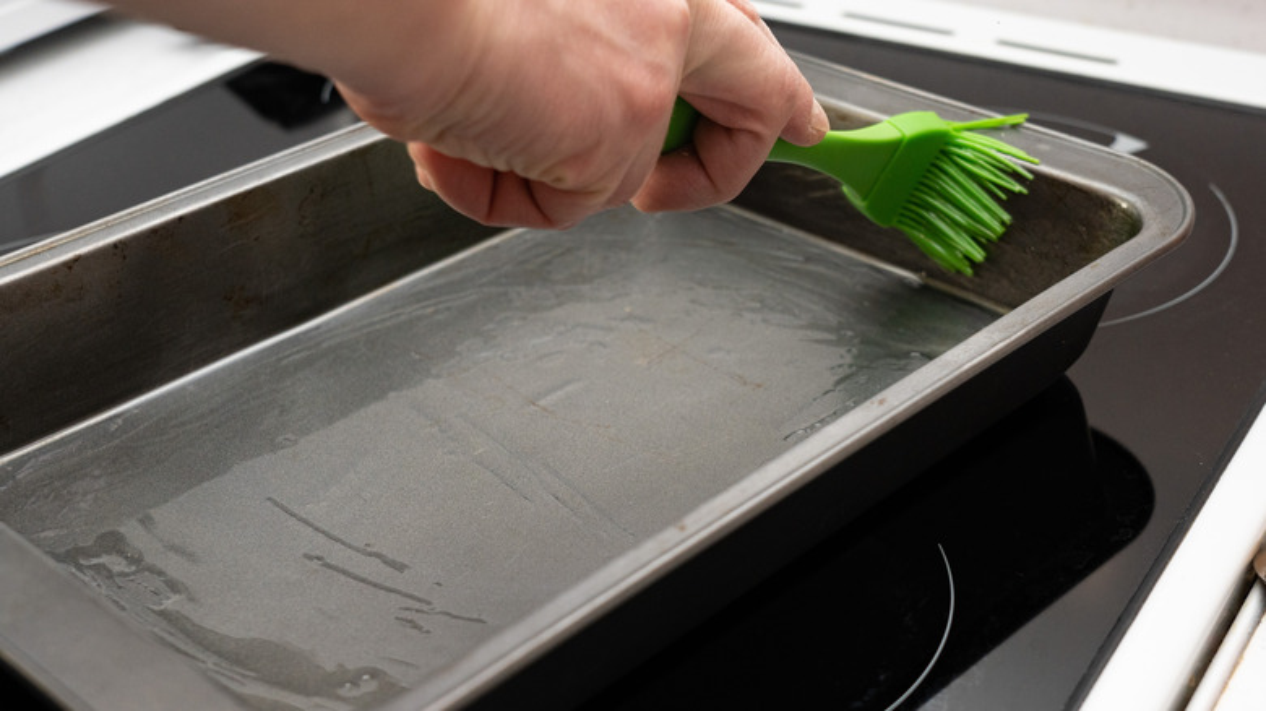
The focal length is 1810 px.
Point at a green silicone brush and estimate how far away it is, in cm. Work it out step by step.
Location: (914, 177)
Edge pixels: (674, 122), (1024, 190)
Size in the image = sqrt((1024 - 674)^2 + (190 - 122)^2) = 357 px
True size: about 10.6 cm
Depth = focal length * true size / size in the image = 1810 * 10.6 / 357 = 53.7 cm
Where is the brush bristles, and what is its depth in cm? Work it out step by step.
Location: (964, 195)
Edge pixels: (932, 257), (1008, 117)
Size in the image = sqrt((1008 - 932)^2 + (257 - 117)^2) = 159 px
True size: about 4.8 cm
Depth = focal length * true size / size in the image = 1810 * 4.8 / 159 = 54.6 cm
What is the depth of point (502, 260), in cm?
58.5
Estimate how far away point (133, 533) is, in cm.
48.2
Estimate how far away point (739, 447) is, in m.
0.505
